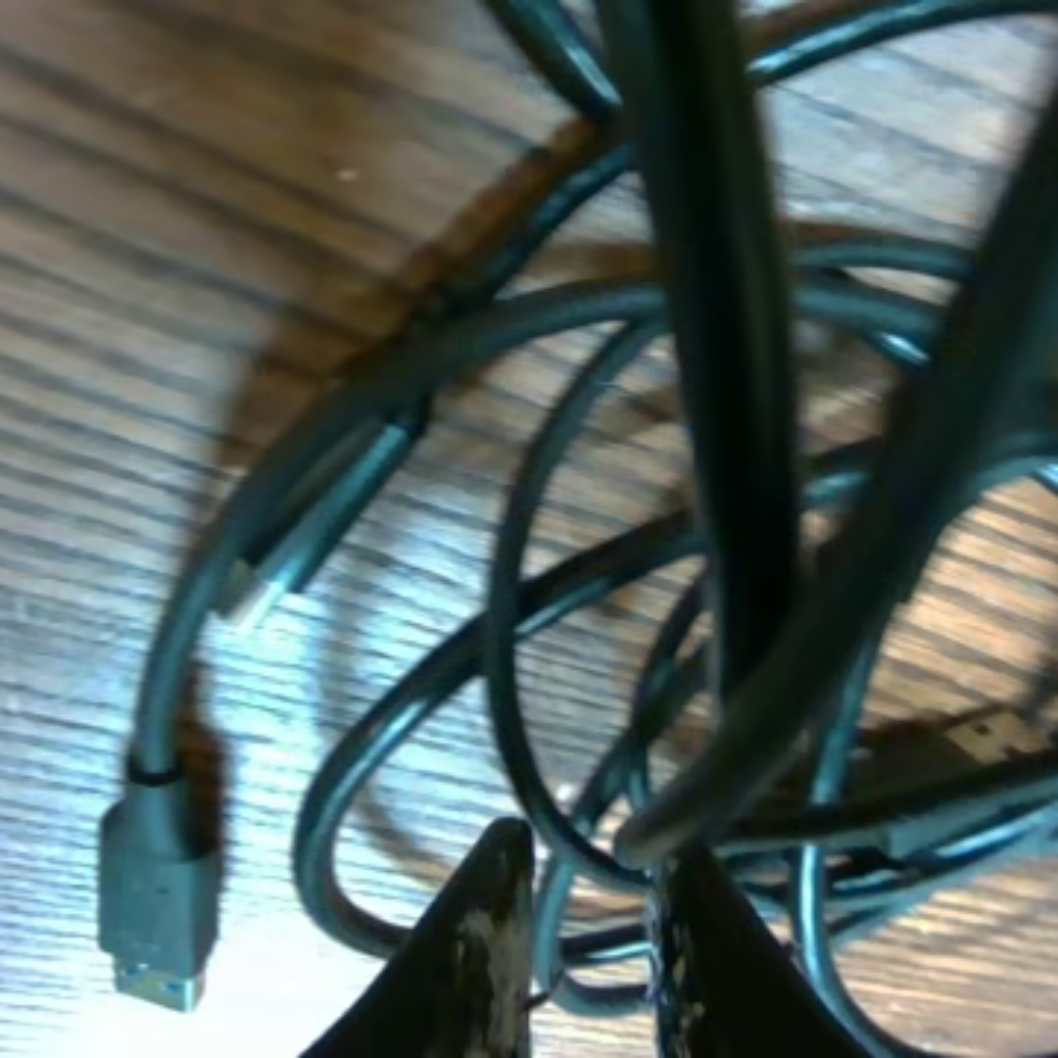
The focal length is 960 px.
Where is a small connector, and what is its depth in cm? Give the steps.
Location: (160, 853)
Endpoints: (98, 893), (216, 893)
Span in the image = 216 - 98 = 118 px
Physical span ≈ 1.5 cm
Depth = focal length * physical span / span in the image = 960 * 1.5 / 118 = 12.2 cm
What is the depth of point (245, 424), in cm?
10.5
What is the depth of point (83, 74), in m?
0.086
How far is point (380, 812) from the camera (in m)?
0.134
